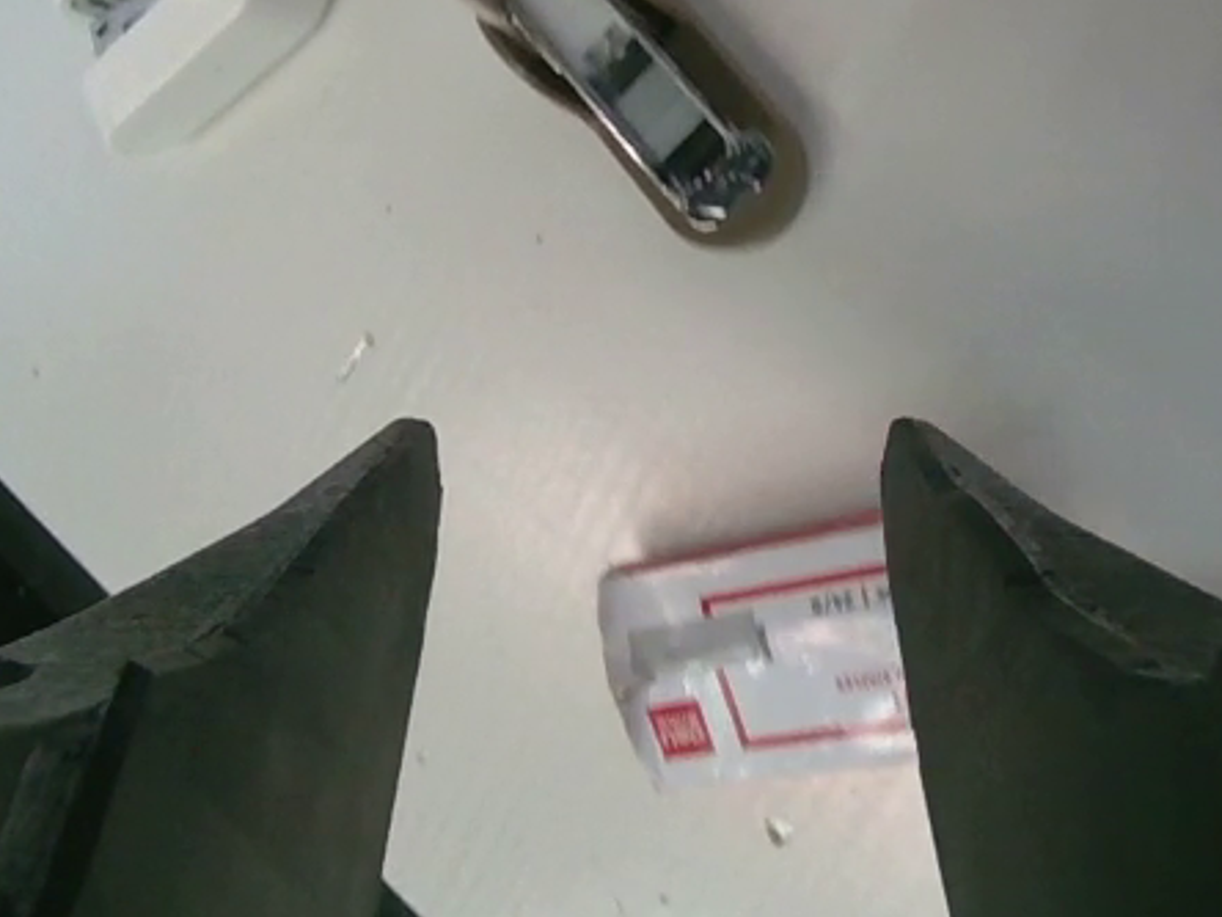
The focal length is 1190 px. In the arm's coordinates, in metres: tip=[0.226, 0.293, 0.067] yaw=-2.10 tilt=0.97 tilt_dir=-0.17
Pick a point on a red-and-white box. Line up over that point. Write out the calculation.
Red-and-white box: at (755, 676)
Where the gripper would land: (826, 401)
Error right in the image ≈ -0.006 m
Error up in the image ≈ -0.044 m
Image right, in the arm's axes = (cos(yaw), sin(yaw)) = (cos(-2.10), sin(-2.10)) = (-0.505, -0.863)
Image up, in the arm's axes = (-sin(yaw), cos(yaw)) = (0.863, -0.505)
Move = error right * image right + error up * image up = -0.006 * (-0.505, -0.863) + (-0.044) * (0.863, -0.505) = (-0.035, 0.027) m
Goal = tip + move = (0.226, 0.293) + (-0.035, 0.027) = (0.191, 0.320) m
Distance to move = sqrt((-0.035)^2 + 0.027^2) = 0.044 m
Already lined up (within 0.02 m)? 0.044 >= 0.02, so no
